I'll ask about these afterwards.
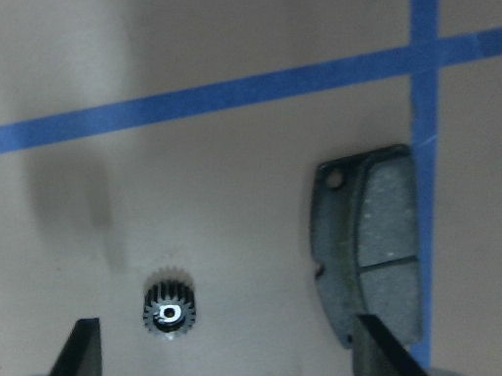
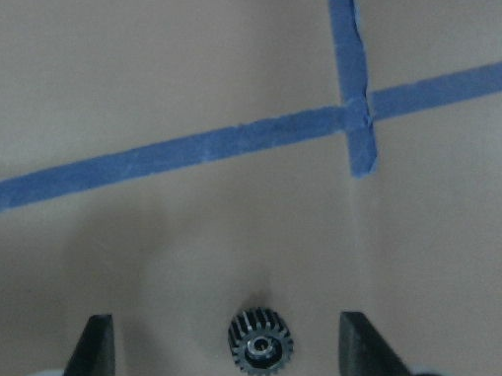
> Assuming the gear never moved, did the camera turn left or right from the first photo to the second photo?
left
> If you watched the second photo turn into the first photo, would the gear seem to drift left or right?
left
